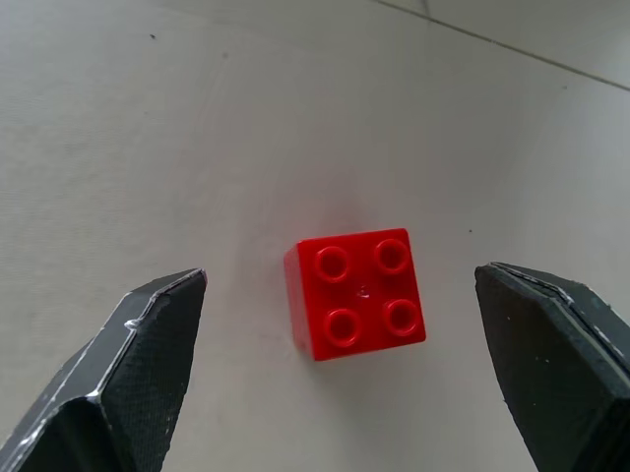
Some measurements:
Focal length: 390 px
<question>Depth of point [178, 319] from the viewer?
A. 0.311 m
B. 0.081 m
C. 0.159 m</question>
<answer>B.</answer>
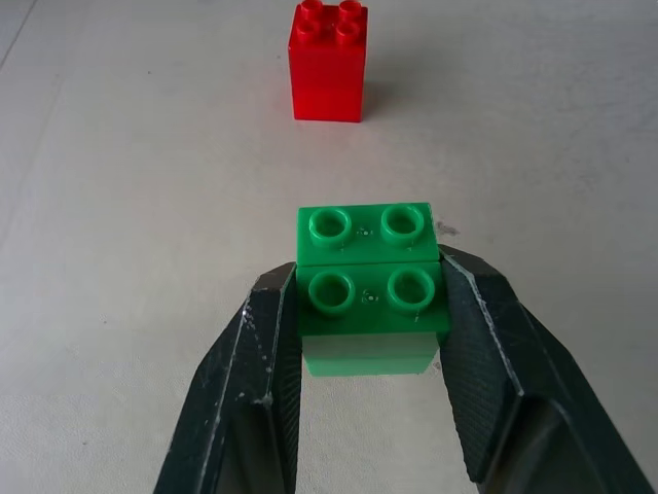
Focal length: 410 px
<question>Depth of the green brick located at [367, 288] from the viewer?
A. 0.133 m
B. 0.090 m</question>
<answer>B.</answer>
